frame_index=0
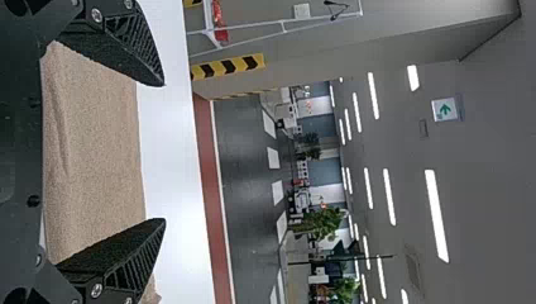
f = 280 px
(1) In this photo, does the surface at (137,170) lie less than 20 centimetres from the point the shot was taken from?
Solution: Nope.
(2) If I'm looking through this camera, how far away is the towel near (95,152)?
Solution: Looks like 37 centimetres.
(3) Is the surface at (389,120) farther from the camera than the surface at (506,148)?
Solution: Yep.
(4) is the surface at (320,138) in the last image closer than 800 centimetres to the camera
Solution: Nope.
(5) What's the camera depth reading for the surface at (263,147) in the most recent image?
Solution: The surface at (263,147) in the most recent image sits about 651 centimetres away.
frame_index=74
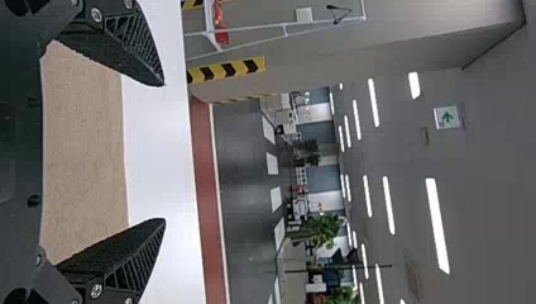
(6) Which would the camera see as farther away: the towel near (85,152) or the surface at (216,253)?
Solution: The surface at (216,253) is deeper.
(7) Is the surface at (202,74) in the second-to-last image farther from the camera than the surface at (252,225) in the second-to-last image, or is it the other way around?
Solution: My answer is the surface at (252,225) in the second-to-last image.
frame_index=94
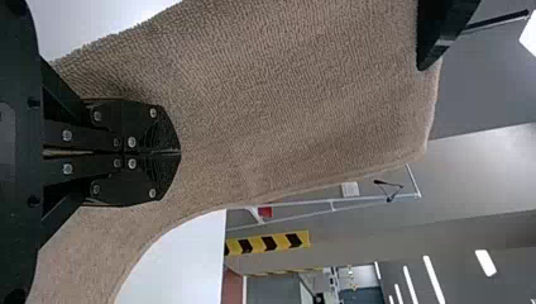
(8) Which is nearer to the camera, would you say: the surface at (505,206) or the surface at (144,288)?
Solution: The nearer one is the surface at (144,288).
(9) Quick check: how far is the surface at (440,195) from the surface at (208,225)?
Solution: About 196 centimetres.
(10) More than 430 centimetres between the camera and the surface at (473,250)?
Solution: Nope.
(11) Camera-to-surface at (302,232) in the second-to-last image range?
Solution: It's 875 centimetres away.
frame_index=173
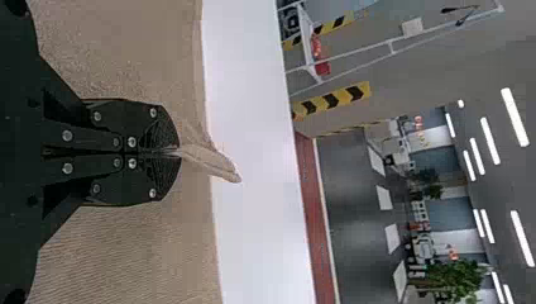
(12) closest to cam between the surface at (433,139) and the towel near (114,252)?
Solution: The nearer one is the towel near (114,252).
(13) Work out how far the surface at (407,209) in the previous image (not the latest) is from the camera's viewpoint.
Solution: Maybe 193 centimetres.
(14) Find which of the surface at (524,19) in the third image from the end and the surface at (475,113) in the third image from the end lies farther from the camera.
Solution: The surface at (475,113) in the third image from the end lies farther out.
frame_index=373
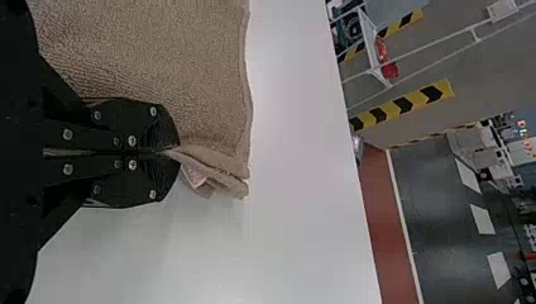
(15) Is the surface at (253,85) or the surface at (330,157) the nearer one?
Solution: That would be the surface at (253,85).
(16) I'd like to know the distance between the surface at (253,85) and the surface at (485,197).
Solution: About 881 centimetres, straight-line.
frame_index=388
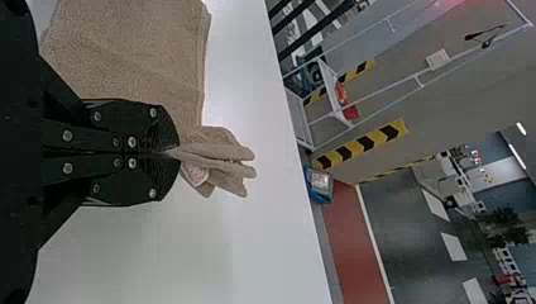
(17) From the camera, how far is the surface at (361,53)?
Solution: About 232 centimetres.
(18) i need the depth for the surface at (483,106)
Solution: I'd estimate 184 centimetres.
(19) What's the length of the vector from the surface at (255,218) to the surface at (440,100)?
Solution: They're about 190 centimetres apart.
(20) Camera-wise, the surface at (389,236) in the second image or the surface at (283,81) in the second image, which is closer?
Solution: Going with the surface at (283,81) in the second image.
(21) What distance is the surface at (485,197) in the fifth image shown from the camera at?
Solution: That's 703 centimetres.
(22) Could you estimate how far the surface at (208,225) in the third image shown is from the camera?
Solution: The depth is 46 centimetres.
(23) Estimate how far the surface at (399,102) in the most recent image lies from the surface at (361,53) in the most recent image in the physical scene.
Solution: That's roughly 61 centimetres.
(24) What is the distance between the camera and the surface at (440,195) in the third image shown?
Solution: Estimated at 192 centimetres.
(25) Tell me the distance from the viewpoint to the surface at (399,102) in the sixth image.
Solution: Close to 198 centimetres.
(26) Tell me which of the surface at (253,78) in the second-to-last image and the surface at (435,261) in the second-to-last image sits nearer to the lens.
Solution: The nearer one is the surface at (253,78) in the second-to-last image.
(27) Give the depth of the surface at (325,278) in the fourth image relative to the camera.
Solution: 272 centimetres.
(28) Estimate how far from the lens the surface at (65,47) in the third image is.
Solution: Estimated at 27 centimetres.
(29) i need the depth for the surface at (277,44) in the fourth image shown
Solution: About 57 centimetres from the camera.
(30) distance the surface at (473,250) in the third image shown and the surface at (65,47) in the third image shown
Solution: Estimated: 295 centimetres.
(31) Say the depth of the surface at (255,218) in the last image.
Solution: Somewhere near 37 centimetres.
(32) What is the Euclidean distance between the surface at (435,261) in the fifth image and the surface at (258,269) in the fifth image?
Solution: Around 346 centimetres, point to point.
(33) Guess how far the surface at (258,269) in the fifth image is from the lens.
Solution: 24 centimetres, roughly.
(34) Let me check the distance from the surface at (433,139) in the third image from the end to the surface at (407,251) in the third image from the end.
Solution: Straight line: 636 centimetres.
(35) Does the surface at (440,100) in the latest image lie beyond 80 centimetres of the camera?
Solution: Yep.
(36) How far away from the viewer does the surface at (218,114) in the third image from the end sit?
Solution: It's roughly 35 centimetres from the lens.
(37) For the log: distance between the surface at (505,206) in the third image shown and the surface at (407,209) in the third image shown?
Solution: My estimate is 58 centimetres.
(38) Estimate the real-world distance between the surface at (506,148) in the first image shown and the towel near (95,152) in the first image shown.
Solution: Estimated: 294 centimetres.
